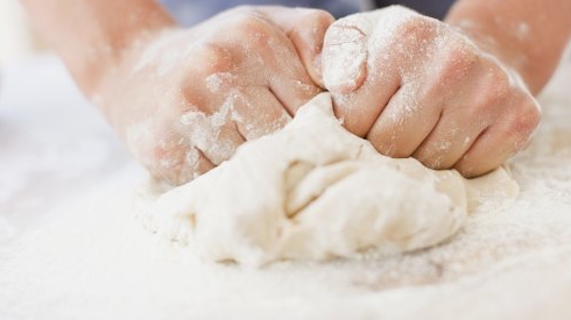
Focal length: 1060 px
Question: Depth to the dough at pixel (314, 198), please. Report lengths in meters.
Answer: The depth is 0.485 meters.

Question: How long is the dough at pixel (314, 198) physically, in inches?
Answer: around 6.7 inches

